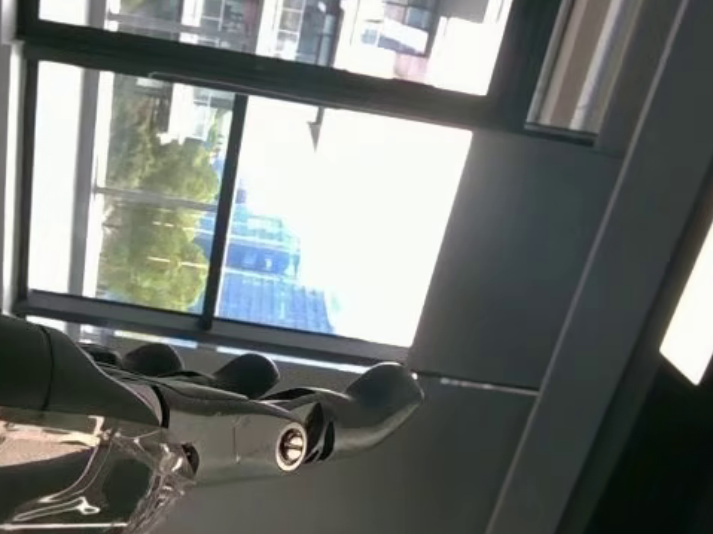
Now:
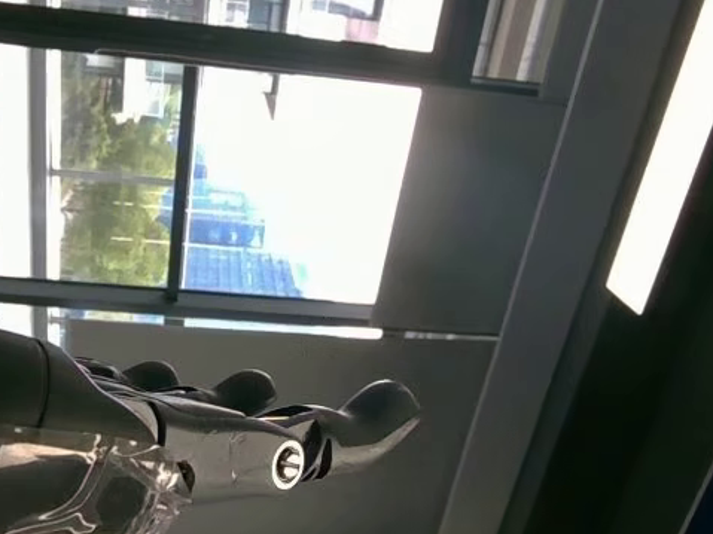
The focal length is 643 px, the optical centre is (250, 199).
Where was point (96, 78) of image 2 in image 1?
[144, 97]
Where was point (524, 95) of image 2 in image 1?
[579, 145]
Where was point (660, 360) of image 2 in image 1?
[710, 431]
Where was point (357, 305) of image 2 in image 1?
[391, 347]
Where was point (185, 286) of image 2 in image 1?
[219, 313]
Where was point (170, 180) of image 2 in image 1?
[210, 205]
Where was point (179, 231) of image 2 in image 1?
[218, 258]
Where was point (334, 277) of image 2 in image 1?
[370, 314]
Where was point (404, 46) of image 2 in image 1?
[455, 88]
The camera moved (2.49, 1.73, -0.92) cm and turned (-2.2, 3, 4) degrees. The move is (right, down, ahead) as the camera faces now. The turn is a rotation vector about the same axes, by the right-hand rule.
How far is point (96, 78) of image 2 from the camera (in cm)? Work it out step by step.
Same point in image 1: (144, 97)
Lens distortion: small
With the camera's turn undone = (144, 97) rotated by (2.2, -3, -4) degrees = (100, 79)
Parallax in x = 100 - 96 = 4 px, too small to triangulate
Depth by eye ≈ 219.6 cm
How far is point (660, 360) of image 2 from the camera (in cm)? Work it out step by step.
Same point in image 1: (710, 431)
Lens distortion: small
With the camera's turn undone = (710, 431) rotated by (2.2, -3, -4) degrees = (669, 366)
Parallax in x = 669 - 660 = 9 px, too small to triangulate
Depth by eye ≈ 208.2 cm
